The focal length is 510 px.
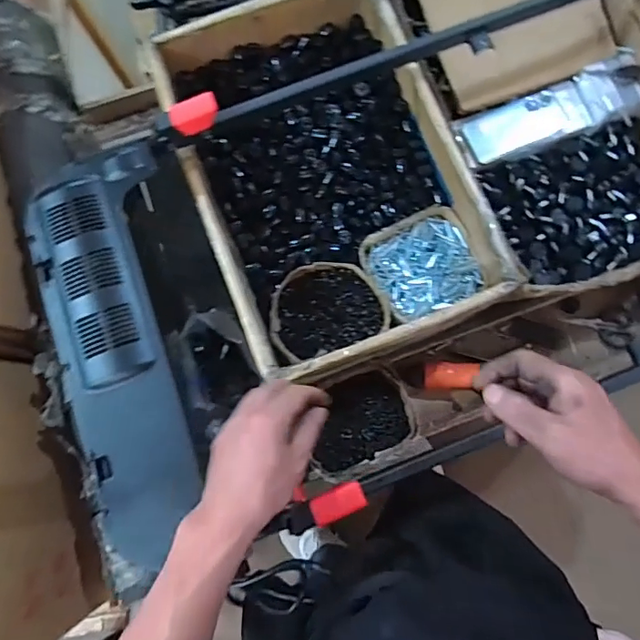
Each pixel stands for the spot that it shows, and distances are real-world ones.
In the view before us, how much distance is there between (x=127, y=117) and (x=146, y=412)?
62.6 centimetres

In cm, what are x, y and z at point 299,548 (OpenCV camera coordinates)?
(-5.1, 57.6, 134.9)

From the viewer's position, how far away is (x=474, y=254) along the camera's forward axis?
0.73m

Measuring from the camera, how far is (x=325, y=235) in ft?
2.56

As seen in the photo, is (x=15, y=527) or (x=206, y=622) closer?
(x=206, y=622)

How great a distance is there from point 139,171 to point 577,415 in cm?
53.2

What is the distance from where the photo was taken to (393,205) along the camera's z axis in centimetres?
76.6

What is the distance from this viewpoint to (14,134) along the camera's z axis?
0.68 metres

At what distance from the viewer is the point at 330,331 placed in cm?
73.9

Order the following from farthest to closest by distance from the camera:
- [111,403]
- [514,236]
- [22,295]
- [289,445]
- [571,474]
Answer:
[514,236] > [22,295] > [111,403] > [289,445] > [571,474]

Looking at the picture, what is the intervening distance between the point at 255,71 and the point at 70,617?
80.0 centimetres

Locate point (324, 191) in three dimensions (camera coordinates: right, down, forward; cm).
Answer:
(0.8, -20.3, 78.6)

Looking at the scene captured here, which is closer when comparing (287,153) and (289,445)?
(289,445)

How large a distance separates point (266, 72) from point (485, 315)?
0.52 metres

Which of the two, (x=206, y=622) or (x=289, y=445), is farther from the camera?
(x=289, y=445)

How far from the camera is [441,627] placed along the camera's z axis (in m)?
0.36

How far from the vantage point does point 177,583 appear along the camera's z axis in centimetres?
41.7

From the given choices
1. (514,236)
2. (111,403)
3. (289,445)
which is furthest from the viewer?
(514,236)

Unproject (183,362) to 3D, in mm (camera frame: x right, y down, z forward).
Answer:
(-185, 56, 708)

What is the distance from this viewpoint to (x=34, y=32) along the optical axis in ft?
2.47

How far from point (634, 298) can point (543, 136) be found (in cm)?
31.8

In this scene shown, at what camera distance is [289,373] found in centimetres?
61.8

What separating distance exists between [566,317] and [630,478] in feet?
1.68
